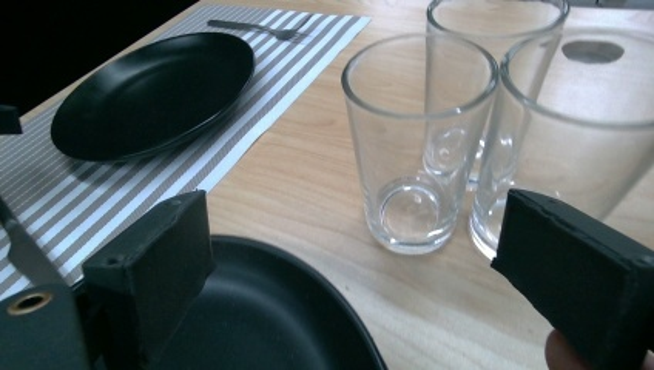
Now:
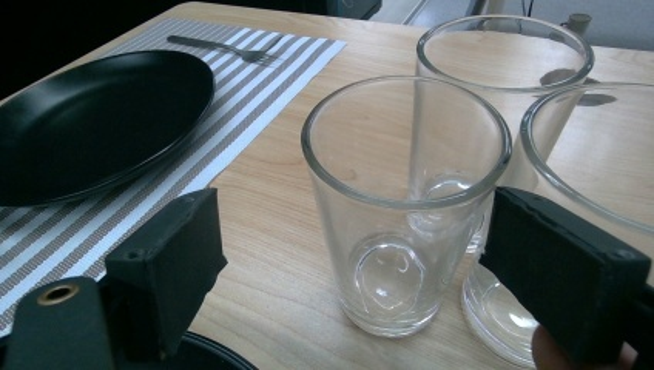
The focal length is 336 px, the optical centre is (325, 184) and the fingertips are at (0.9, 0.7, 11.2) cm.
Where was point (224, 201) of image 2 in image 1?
[267, 155]
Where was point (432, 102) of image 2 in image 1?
[440, 59]
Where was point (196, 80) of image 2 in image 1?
[238, 57]
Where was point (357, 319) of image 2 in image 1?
[383, 242]
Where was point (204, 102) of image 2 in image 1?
[246, 75]
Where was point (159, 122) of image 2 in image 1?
[208, 94]
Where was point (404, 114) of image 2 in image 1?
[420, 80]
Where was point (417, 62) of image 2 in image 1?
[427, 23]
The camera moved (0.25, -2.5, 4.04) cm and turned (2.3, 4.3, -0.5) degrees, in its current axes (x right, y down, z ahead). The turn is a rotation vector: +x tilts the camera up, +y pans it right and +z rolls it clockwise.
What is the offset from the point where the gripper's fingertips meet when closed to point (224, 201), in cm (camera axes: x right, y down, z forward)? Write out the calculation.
Same point in image 1: (267, 155)
Lens distortion: small
Corrected for the turn = (267, 155) rotated by (-2.3, -4.3, 0.5) degrees = (241, 168)
Parallax in y = 168 − 201 = -33 px
Pixels from centre = 168 − 184 = -16 px
Depth = (focal length × move down − pixels from centre × move ahead) ÷ parallax = (336 × (-2.5) − (-16) × 4.04) ÷ (-33) = (-840 − (-64.64)) ÷ (-33) = -775.36 ÷ (-33) = 23.5 cm
Right of the camera = (x − centre x) × depth ÷ focal length = (224 − 325) × 23.5 ÷ 336 = -7.1 cm
Down from the camera = (y − centre y) × depth ÷ focal length = (201 − 184) × 23.5 ÷ 336 = 1.2 cm
From the fingertips = (right, down, depth) − fingertips = (-7.1, 1.2, 23.5) − (0.9, 0.7, 11.2) = (-8.0, 0.5, 12.3) cm
Would the fingertips close on that exact spot? no
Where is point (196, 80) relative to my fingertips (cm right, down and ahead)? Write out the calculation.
Same point in image 1: (238, 57)
Lens distortion: small
Corrected for the turn = (238, 57) rotated by (-2.3, -4.3, 0.5) degrees = (213, 69)
Parallax in x = 213 − 196 = 17 px
Pixels from centre = 213 − 325 = -112 px
Depth = (focal length × move right − pixels from centre × move ahead) ÷ parallax = (336 × 0.25 − (-112) × 4.04) ÷ 17 = (84 − (-452.48)) ÷ 17 = 536.48 ÷ 17 = 31.6 cm
Right of the camera = (x − centre x) × depth ÷ focal length = (196 − 325) × 31.6 ÷ 336 = -12.1 cm
Down from the camera = (y − centre y) × depth ÷ focal length = (80 − 184) × 31.6 ÷ 336 = -9.8 cm
From the fingertips = (right, down, depth) − fingertips = (-12.1, -9.8, 31.6) − (0.9, 0.7, 11.2) = (-13.0, -10.5, 20.4) cm
Would the fingertips close on that exact spot? no
